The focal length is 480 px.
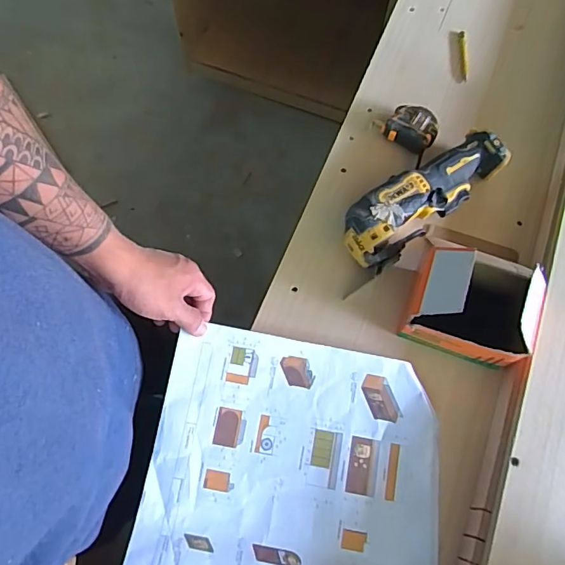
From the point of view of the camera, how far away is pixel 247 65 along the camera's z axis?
1.61 m

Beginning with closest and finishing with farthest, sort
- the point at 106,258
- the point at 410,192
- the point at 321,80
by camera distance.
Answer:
1. the point at 106,258
2. the point at 410,192
3. the point at 321,80

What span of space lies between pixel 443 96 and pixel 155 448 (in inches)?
24.45

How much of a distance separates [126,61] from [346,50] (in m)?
0.75

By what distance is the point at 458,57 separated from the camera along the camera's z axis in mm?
748

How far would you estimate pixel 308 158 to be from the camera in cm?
151.4

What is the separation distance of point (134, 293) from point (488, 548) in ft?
1.41

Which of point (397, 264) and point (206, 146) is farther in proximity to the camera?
point (206, 146)

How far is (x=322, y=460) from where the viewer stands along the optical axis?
0.53 m

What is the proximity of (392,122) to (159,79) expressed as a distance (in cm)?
121.7

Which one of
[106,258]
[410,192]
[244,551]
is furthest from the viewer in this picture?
[410,192]

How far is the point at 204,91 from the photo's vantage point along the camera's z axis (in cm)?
162.3

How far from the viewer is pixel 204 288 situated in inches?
21.32

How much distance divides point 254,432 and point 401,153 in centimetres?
43.3

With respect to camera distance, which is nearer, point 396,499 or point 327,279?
point 396,499

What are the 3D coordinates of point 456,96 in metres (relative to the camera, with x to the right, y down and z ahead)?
(0.260, -0.278, 0.727)

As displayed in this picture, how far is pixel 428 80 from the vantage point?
0.73 meters

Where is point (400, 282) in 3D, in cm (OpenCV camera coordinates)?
(15.1, 0.0, 61.7)

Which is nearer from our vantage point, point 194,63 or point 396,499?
point 396,499

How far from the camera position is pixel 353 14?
1551 millimetres

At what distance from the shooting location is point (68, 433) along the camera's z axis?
322mm

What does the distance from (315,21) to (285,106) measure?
289mm

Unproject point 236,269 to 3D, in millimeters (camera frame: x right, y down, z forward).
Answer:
(-136, -38, 1431)
